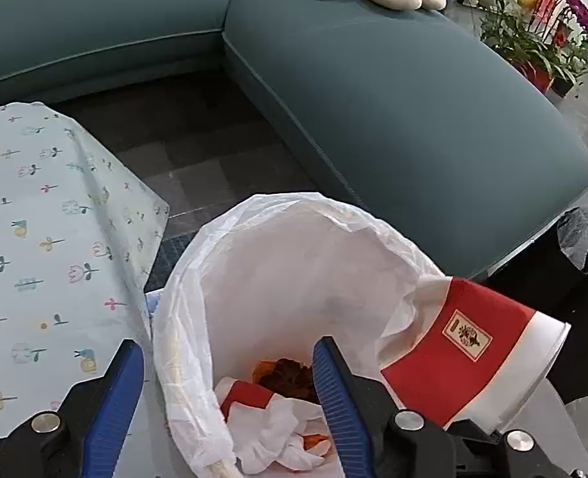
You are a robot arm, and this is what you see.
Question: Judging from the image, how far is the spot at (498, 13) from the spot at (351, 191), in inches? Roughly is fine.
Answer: 59 in.

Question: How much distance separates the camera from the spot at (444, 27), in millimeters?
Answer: 863 mm.

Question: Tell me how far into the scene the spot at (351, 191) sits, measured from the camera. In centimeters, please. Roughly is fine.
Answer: 61 cm.

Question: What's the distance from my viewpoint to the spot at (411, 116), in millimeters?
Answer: 586 mm.

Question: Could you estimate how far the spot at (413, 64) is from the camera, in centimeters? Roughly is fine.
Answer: 68 cm.

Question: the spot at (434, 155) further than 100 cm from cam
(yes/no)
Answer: No.

